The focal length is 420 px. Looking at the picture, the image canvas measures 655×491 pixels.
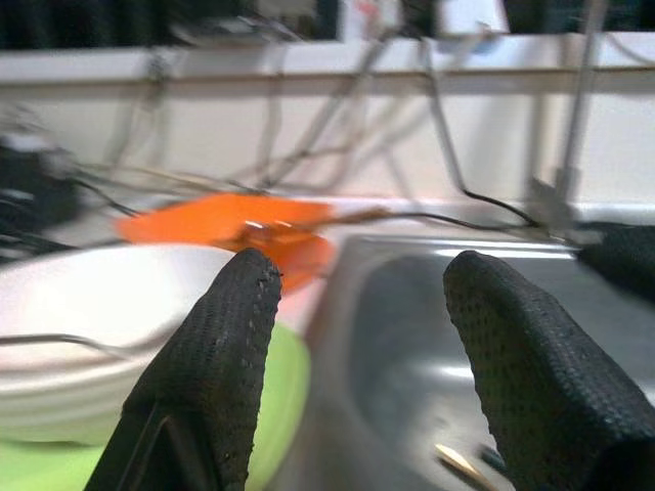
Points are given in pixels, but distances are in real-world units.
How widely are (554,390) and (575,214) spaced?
1.727 ft

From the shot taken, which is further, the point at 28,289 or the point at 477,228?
the point at 477,228

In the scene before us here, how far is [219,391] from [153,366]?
0.012 meters

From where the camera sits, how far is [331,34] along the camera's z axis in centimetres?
58.1

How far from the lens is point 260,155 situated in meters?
0.610

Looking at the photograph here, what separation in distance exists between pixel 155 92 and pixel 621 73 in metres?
0.623

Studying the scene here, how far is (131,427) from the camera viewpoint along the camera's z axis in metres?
0.057

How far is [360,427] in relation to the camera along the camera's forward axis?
0.222 meters

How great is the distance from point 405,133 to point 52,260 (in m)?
0.459

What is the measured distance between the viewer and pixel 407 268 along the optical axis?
487 millimetres

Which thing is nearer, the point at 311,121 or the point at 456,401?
the point at 456,401

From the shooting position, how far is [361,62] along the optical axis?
524 millimetres

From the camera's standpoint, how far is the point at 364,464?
196 mm

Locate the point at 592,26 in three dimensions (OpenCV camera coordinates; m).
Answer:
(0.280, -0.238, 0.442)

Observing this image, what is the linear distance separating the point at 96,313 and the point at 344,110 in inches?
17.13

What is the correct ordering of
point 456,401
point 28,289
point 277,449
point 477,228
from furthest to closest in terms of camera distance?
point 477,228, point 456,401, point 28,289, point 277,449

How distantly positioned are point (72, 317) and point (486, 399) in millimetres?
232

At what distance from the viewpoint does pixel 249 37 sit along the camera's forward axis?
0.512 m

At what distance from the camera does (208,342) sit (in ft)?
0.215

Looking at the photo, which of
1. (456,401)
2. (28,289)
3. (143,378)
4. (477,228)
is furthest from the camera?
(477,228)

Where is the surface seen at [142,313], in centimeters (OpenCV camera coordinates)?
(-10.6, 3.8, 22.9)

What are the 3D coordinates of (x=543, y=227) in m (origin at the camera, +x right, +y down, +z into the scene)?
(0.274, -0.024, 0.533)

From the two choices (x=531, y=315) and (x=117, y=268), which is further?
(x=117, y=268)
